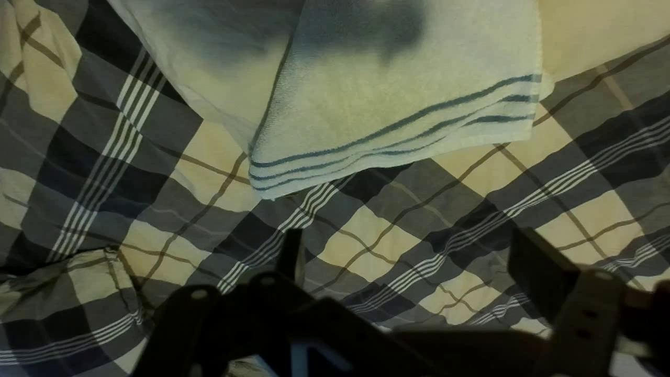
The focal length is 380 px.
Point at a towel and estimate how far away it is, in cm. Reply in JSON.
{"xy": [408, 84], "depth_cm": 39.0}
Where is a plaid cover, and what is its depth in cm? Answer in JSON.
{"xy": [124, 179], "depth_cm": 58.9}
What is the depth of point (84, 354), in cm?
75.1
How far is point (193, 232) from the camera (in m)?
0.70
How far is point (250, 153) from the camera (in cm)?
51.5
